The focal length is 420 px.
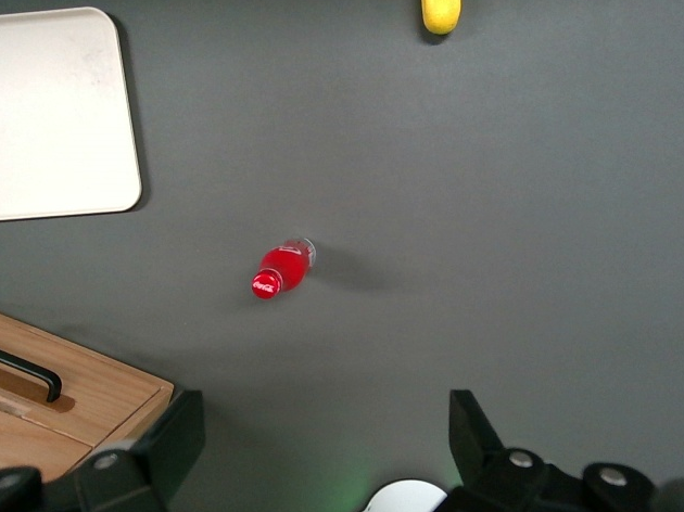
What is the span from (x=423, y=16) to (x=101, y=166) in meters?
0.484

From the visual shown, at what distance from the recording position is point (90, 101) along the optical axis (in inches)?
22.91

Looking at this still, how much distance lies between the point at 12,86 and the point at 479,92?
2.111 feet

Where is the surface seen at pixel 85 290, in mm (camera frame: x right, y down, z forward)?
(-388, 52, 633)

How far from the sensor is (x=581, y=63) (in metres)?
0.544

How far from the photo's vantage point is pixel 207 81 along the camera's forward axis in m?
0.571

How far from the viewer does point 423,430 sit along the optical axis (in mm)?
647

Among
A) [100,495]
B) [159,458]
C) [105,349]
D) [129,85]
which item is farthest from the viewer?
[105,349]

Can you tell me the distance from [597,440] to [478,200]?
0.423 meters

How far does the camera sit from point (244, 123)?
1.898 ft

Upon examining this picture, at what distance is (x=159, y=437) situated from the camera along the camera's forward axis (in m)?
0.111

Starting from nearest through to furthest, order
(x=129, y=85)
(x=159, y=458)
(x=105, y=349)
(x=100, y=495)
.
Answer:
(x=100, y=495) < (x=159, y=458) < (x=129, y=85) < (x=105, y=349)

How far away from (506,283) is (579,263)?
10.7 cm

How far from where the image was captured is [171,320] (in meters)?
0.635

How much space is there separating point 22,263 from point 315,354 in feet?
1.512

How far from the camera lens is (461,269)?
0.600 meters

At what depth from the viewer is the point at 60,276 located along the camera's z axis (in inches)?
24.82

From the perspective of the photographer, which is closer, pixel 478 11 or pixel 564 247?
pixel 478 11

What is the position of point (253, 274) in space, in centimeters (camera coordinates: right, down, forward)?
(-13.0, 2.8, 61.6)

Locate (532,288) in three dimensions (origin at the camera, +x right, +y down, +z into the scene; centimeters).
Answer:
(27.6, 4.7, 60.0)

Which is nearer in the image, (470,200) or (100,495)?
(100,495)

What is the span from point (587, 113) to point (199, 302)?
60.9cm
